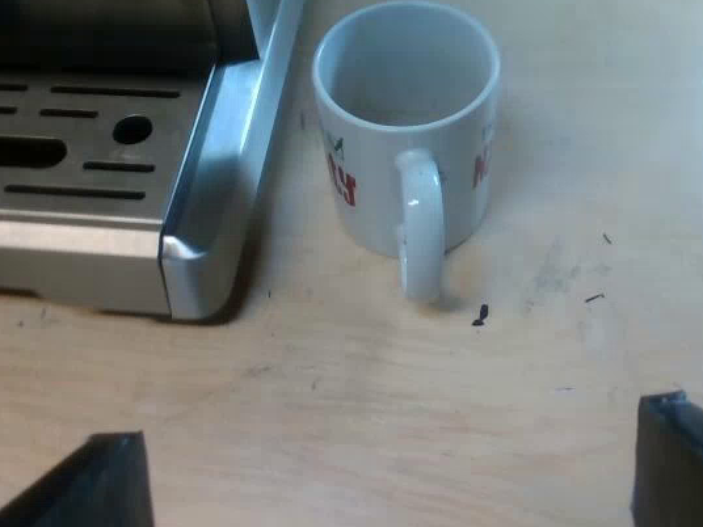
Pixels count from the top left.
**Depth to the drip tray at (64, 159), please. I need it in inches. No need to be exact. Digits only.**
15

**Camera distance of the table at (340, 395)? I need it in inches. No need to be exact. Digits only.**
14

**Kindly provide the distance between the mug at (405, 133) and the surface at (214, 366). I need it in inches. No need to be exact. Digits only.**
6

